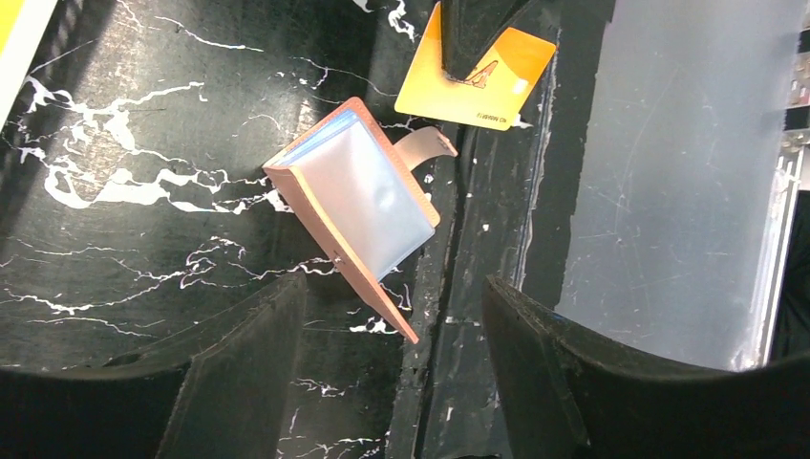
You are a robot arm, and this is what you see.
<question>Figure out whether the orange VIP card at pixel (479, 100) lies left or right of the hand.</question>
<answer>Right.</answer>
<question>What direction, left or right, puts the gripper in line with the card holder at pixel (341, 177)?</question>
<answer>Left.</answer>
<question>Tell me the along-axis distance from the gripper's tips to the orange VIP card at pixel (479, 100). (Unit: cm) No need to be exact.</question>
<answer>~12 cm.</answer>
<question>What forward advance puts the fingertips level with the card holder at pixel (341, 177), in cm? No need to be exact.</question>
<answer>~10 cm.</answer>
